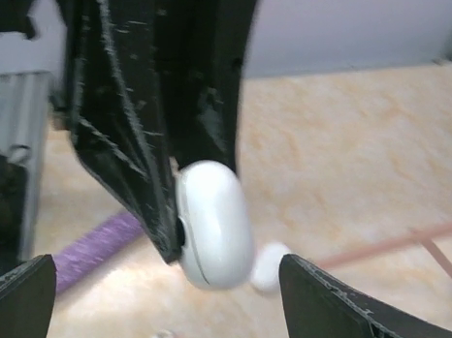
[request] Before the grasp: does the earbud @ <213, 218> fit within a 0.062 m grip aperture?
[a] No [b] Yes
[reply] b
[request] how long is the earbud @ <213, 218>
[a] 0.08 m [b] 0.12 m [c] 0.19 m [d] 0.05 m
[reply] d
